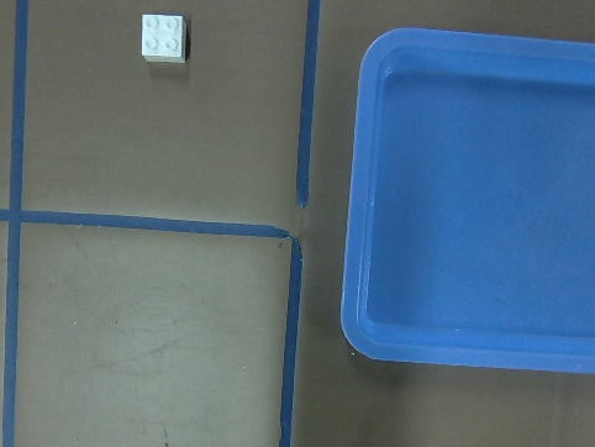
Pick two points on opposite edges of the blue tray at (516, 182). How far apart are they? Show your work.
True size: about 26.1 cm
Edges: (510, 367), (532, 40)
Apparent size = sqrt((532 - 510)^2 + (367 - 40)^2) = 328 px
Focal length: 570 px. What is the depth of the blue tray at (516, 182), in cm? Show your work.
Depth = focal length * true size / apparent size = 570 * 26.1 / 328 = 45.4 cm
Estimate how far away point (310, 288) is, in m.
0.49
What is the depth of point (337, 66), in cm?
47.9
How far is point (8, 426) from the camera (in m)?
0.50
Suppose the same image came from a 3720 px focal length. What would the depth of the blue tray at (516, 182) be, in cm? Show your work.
Depth = focal length * true size / apparent size = 3720 * 26.1 / 328 = 296.0 cm
